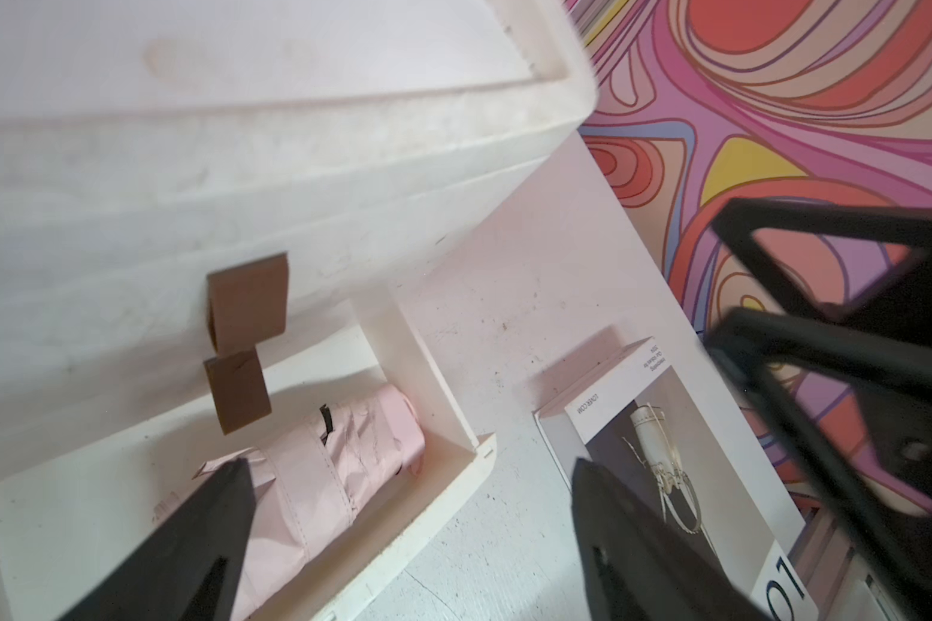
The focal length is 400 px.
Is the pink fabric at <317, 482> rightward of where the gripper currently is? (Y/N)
N

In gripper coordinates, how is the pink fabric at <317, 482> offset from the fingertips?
left: 0.055 meters, down: 0.130 meters, forward: 0.094 meters

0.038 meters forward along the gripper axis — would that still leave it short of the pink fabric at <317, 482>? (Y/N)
Y

